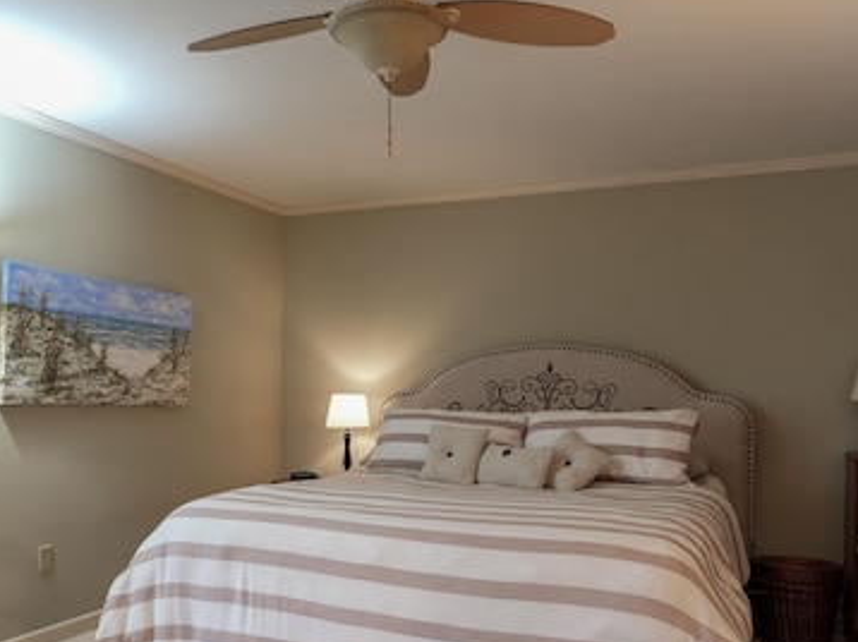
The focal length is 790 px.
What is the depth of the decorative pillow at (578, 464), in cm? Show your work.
Endpoints: (573, 430), (573, 491)
Actual size ≈ 29.3 cm
Size in the image = 491 - 430 = 61 px
Distance from the camera = focal length · actual size / size in the image = 790 · 29.3 / 61 = 379.5 cm
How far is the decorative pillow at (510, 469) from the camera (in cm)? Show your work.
Endpoints: (478, 464), (550, 470)
Actual size ≈ 34.9 cm
Size in the image = √((550 - 478)² + (470 - 464)²) = 72 px
Distance from the camera = focal length · actual size / size in the image = 790 · 34.9 / 72 = 382.9 cm
